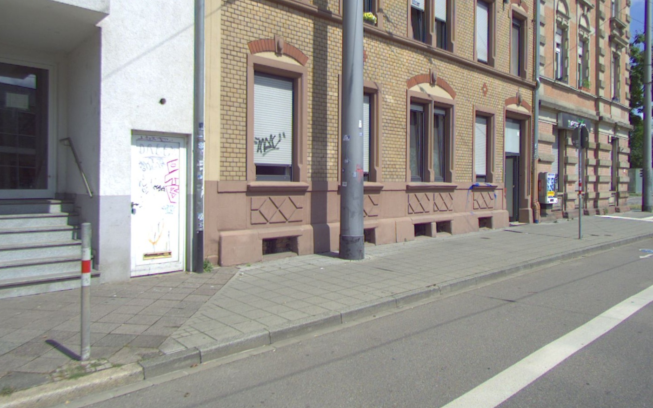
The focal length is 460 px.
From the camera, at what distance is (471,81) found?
12.8 meters

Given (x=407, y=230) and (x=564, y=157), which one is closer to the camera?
(x=407, y=230)

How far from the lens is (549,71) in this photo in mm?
16394

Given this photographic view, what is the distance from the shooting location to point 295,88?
867cm

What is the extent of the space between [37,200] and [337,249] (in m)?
5.29

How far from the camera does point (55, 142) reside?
7.48 meters

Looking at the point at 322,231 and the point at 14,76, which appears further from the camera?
the point at 14,76

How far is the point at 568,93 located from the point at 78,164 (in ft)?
56.1

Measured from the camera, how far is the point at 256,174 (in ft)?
27.1

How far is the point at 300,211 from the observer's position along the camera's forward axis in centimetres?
870

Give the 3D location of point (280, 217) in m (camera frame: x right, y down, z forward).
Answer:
(-0.84, 0.24, 8.37)

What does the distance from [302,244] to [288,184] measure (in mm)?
1151

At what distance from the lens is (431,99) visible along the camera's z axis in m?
11.6

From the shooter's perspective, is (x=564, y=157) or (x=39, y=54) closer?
(x=39, y=54)

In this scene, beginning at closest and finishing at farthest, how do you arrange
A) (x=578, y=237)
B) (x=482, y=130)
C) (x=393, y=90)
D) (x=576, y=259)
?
(x=576, y=259) < (x=393, y=90) < (x=578, y=237) < (x=482, y=130)

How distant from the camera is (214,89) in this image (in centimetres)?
736

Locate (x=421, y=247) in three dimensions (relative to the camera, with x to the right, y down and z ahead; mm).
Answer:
(1996, 873, 9941)

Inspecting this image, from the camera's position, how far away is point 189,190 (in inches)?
285

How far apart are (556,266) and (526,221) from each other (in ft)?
24.0

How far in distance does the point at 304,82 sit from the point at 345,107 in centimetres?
97

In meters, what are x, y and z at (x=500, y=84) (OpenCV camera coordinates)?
(5.21, -3.44, 13.92)

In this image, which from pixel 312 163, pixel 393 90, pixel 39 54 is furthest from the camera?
pixel 393 90

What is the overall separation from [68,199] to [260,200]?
10.0ft
